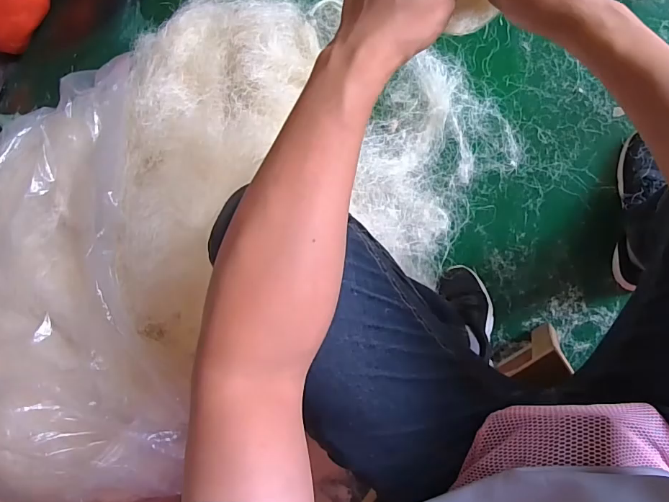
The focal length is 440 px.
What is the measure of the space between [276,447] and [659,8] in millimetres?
983

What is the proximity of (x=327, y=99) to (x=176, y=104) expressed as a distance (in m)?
0.516

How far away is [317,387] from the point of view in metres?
0.365

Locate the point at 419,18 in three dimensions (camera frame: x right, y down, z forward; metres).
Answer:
(0.052, -0.163, 0.277)

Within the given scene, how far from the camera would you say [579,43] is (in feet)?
0.789

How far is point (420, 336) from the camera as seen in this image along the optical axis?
15.20 inches

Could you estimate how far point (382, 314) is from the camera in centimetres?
37.3

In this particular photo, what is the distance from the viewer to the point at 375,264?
15.11 inches

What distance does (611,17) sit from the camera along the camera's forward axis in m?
0.221

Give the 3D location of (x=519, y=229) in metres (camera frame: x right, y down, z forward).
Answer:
(0.334, -0.036, 0.755)

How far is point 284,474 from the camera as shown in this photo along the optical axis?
0.797ft

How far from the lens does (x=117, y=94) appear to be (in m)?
0.740

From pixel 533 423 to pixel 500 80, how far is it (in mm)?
632

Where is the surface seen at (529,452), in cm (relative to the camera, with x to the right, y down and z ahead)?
(14.6, 16.9, 30.8)

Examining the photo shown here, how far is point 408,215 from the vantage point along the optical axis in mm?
727
